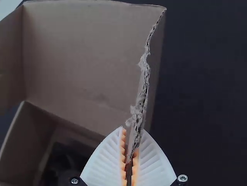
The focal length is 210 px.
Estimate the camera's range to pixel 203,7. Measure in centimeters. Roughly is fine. Approximately 37 centimeters.
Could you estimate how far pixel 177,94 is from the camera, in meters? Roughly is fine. That's 0.30 meters.
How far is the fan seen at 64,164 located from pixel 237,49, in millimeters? That's roughly 337 millimeters.
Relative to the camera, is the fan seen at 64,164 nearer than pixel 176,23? yes
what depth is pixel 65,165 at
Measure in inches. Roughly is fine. Depth: 11 inches.
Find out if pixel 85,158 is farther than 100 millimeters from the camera yes
